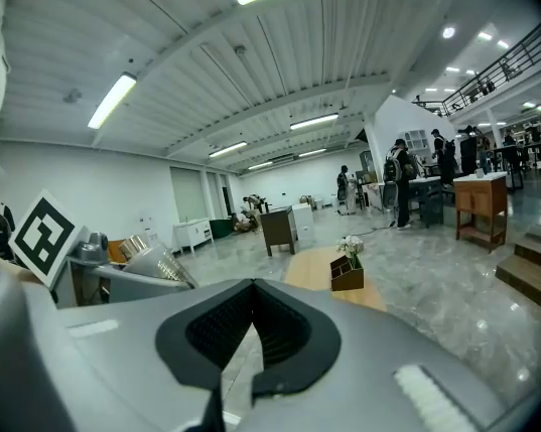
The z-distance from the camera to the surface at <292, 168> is 4.97 meters.
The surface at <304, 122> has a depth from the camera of 3.06 meters.
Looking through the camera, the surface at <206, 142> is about 3.56 meters away.
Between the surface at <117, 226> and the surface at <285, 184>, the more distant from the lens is the surface at <285, 184>.
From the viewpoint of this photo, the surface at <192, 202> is 4.41 meters away.
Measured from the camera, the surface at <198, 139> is 2.96 meters away.
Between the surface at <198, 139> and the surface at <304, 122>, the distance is 2.44 meters.
